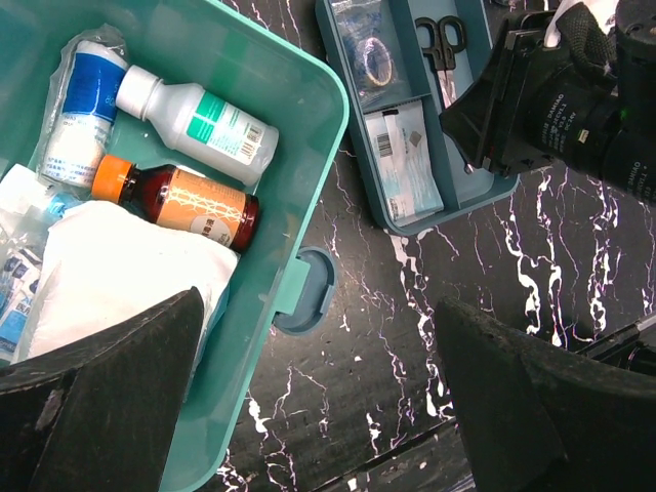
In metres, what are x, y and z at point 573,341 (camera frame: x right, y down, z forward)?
(0.292, 0.108, 0.460)

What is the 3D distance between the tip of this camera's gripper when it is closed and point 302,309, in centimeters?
7.3

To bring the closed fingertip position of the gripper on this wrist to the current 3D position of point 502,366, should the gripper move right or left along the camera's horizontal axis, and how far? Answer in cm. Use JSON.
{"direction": "right", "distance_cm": 4.3}

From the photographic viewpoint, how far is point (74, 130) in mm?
230

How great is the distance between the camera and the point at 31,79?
220 millimetres

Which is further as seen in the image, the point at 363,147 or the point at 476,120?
the point at 363,147

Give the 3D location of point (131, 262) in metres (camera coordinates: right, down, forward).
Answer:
(-0.098, 0.007, 0.208)

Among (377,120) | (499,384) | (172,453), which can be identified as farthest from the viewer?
(377,120)

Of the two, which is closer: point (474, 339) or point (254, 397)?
point (474, 339)

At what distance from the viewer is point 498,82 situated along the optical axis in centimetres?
24.8

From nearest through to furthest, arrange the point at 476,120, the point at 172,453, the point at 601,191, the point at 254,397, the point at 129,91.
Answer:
the point at 172,453
the point at 129,91
the point at 476,120
the point at 254,397
the point at 601,191

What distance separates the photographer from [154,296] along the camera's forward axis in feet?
0.70

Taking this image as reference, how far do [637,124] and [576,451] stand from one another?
168mm

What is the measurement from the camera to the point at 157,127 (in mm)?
255

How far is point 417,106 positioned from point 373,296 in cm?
17.5

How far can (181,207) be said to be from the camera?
24.6 centimetres

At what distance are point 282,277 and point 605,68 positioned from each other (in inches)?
8.21

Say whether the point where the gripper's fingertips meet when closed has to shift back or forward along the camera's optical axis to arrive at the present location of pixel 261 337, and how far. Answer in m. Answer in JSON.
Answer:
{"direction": "forward", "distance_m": 0.041}

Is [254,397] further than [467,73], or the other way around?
[467,73]

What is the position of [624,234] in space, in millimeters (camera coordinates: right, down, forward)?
(373, -18, 486)

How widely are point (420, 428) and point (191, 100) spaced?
34.4cm

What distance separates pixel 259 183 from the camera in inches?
11.65

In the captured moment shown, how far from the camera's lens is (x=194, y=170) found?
28.7 centimetres

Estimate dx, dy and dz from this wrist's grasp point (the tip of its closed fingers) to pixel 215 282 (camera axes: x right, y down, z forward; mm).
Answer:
(-60, 1, 87)

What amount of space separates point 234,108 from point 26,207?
0.14 metres

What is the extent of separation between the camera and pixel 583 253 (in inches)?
18.10

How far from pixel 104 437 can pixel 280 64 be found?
0.600 ft
